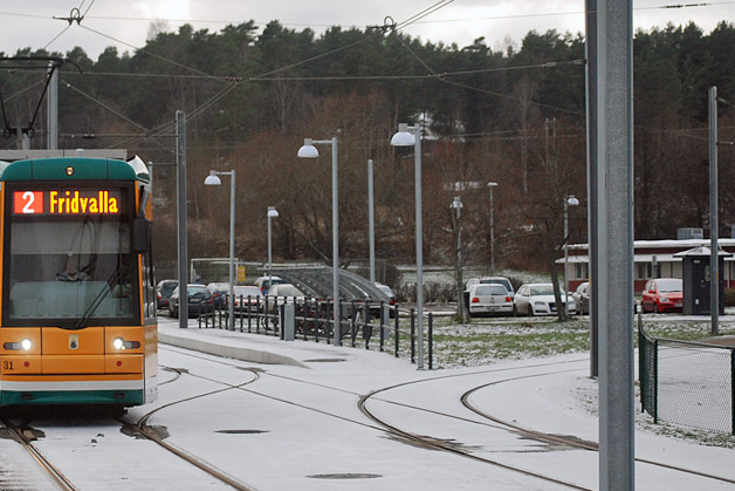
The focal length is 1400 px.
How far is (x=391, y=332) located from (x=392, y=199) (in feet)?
121

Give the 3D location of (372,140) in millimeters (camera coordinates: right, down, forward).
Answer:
(300, -5959, 79379)

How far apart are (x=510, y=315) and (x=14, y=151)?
4493 centimetres

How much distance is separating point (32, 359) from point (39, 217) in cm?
167

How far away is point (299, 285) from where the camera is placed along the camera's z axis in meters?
40.7

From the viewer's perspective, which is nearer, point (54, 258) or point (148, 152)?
point (54, 258)

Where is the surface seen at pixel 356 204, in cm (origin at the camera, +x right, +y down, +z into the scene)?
(-59, -216, 7406)

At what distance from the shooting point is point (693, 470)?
46.3 ft

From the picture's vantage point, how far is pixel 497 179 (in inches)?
2437

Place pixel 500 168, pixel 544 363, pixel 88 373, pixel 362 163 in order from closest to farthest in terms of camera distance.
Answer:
1. pixel 88 373
2. pixel 544 363
3. pixel 500 168
4. pixel 362 163

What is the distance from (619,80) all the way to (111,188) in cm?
908

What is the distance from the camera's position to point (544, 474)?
44.4 feet

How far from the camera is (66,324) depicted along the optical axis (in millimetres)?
16472

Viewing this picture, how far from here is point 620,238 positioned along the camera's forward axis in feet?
29.5

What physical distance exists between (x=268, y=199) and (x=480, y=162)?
1865 cm

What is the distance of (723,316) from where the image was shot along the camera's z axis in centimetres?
5236

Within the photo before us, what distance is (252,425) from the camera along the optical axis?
17660 mm

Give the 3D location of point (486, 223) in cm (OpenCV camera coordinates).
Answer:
(449, -85, 5334)

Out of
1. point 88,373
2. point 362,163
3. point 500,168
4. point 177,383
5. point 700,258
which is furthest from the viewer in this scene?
point 362,163

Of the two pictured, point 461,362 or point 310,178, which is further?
point 310,178

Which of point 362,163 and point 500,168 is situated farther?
point 362,163

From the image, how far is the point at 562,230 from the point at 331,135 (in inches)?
1116

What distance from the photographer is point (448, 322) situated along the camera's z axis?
5075cm
